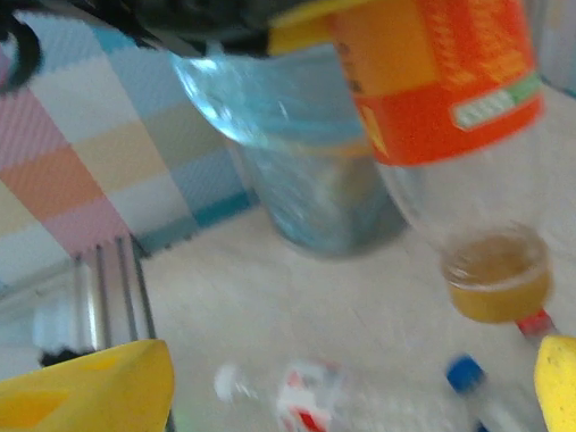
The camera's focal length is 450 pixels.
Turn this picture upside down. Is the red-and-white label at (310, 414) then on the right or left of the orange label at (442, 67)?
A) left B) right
B
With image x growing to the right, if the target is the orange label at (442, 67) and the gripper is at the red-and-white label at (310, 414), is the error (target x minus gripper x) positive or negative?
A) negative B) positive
B
